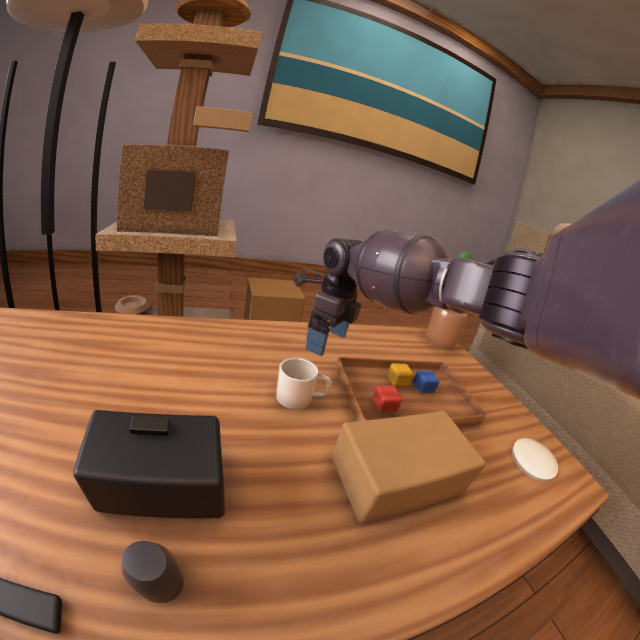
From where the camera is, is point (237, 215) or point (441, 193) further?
point (441, 193)

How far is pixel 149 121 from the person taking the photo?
1946mm

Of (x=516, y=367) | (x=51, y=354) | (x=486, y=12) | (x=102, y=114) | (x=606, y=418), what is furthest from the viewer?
(x=486, y=12)

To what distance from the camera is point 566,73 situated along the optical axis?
1.911m

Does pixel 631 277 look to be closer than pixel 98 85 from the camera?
Yes

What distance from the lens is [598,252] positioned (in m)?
0.116

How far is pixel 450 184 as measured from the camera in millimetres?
2936

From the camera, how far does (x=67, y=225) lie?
6.852 ft

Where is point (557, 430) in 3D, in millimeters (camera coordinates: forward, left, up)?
(953, -941, -438)

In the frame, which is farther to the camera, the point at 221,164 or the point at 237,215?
the point at 237,215

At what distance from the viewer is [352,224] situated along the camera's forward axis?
2879 millimetres

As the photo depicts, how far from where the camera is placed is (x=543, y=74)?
219.3cm

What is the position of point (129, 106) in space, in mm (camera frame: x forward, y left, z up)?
(1824, 1544, 1730)

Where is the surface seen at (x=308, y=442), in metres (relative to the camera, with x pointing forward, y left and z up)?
(0.602, 0.023, -0.246)

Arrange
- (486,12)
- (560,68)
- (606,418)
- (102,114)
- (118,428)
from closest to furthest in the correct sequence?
(118,428) → (606,418) → (102,114) → (486,12) → (560,68)

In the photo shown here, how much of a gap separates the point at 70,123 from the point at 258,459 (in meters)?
2.976

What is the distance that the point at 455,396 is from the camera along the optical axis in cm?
83.0

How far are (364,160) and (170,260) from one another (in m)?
2.048

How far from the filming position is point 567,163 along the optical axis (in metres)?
2.485

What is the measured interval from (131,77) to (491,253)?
425.4 centimetres

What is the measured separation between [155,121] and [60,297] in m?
1.549

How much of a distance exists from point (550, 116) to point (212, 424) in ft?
14.730

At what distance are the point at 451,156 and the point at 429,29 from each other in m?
1.408
